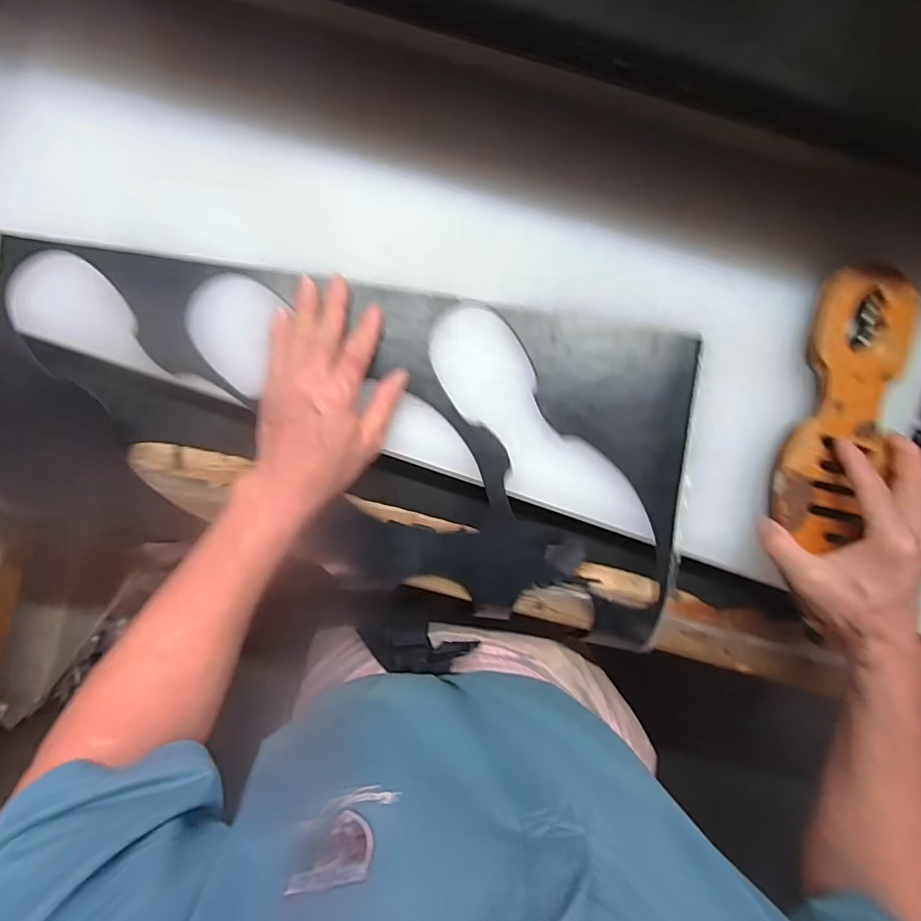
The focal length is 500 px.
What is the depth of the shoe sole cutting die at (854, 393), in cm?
41.3
